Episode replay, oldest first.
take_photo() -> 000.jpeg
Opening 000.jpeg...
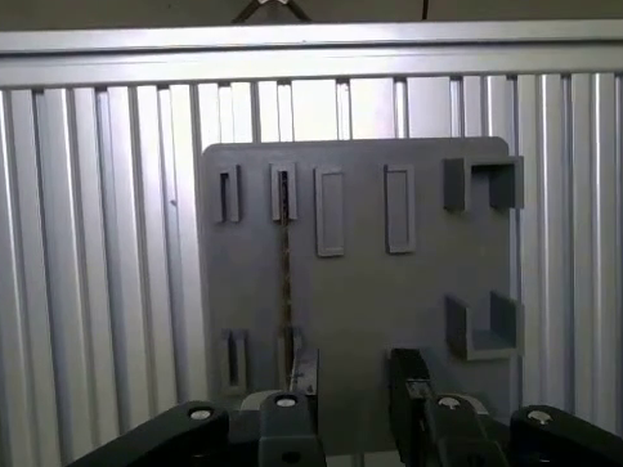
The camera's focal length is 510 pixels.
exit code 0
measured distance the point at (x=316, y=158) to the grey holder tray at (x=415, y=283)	4.3 in
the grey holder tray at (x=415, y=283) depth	13.7 in
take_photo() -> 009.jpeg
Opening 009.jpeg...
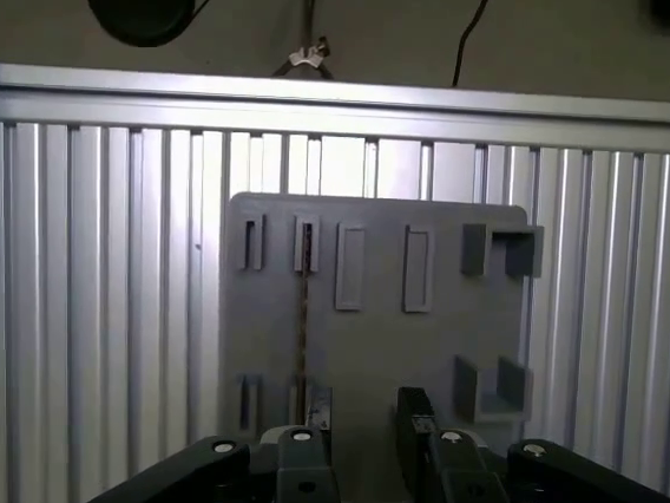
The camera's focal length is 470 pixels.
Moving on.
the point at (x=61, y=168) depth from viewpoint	11.9 in
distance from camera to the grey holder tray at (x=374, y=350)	12.6 in
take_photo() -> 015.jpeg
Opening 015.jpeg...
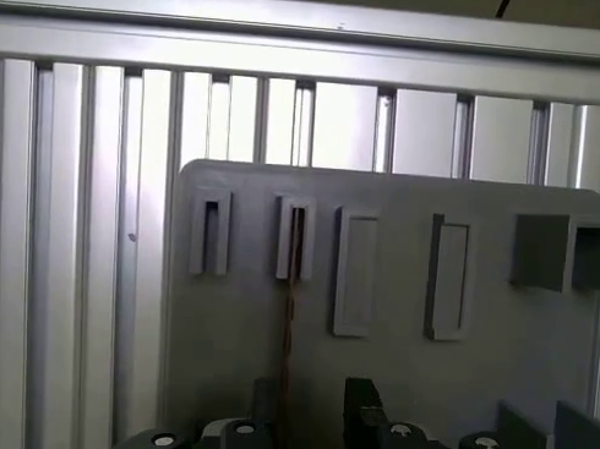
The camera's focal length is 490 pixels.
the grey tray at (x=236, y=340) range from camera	8.6 in
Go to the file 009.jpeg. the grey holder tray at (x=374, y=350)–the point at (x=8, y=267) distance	9.9 in
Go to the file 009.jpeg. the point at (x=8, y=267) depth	11.9 in
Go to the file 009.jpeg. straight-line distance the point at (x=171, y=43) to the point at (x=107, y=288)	37.1 in
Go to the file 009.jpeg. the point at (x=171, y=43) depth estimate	42.2 in
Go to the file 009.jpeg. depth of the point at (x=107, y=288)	12.1 in
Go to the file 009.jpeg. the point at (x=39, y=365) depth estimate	12.0 in
